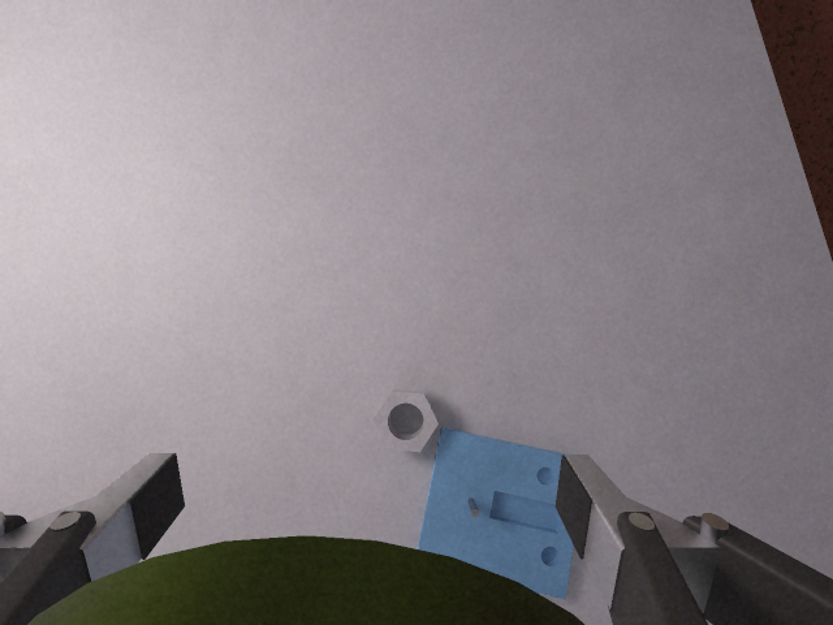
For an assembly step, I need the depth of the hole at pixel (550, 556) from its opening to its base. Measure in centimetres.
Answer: 0.6
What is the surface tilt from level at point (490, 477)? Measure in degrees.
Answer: 0
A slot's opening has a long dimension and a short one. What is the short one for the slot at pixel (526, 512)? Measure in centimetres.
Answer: 1.8
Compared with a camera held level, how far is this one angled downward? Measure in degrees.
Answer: 83
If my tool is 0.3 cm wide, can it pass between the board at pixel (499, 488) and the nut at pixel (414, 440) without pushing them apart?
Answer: yes
